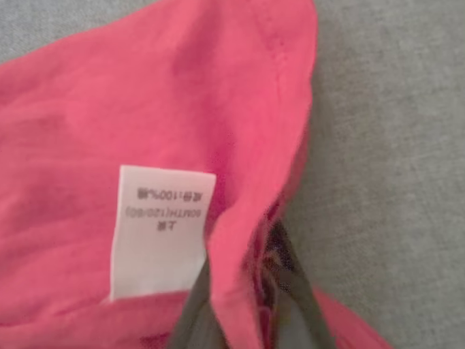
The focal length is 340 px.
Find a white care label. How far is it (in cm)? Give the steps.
Position in the image: (163, 197)
Edges: (155, 292), (168, 169)
Apparent size = √((168 − 155)² + (292 − 169)²) = 124 px
Physical size ≈ 3.3 cm
Depth = focal length × physical size ÷ apparent size = 340 × 3.3 ÷ 124 = 9.0 cm
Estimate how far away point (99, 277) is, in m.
0.09
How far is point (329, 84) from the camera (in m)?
0.11
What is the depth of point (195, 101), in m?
0.10
